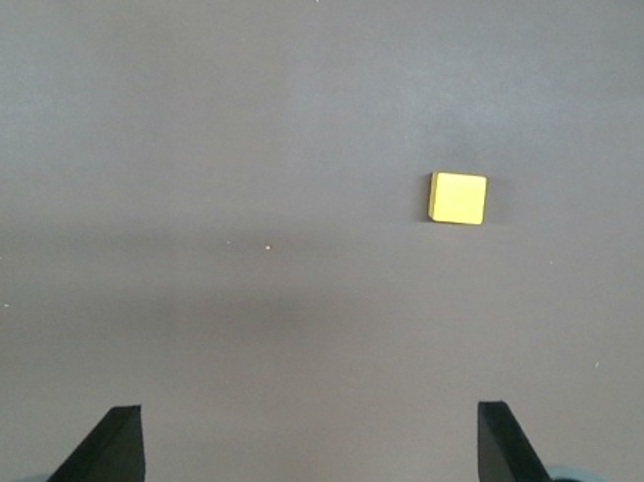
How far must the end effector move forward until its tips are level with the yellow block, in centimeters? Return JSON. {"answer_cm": 41.6}
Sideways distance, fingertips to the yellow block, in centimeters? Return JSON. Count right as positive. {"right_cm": 12.5}
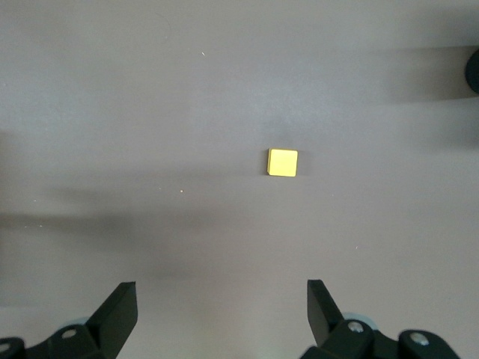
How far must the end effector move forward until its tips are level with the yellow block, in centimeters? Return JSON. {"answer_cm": 38.6}
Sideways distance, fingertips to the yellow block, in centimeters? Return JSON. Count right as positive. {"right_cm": 9.0}
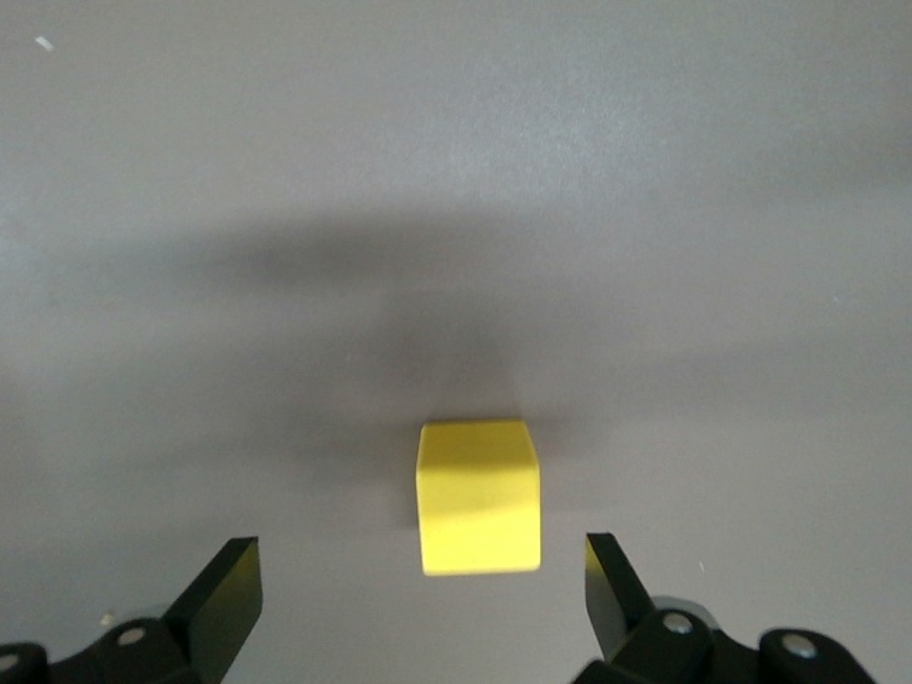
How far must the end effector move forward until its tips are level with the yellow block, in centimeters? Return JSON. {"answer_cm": 5.5}
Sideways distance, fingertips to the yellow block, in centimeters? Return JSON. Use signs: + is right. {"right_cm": 1.8}
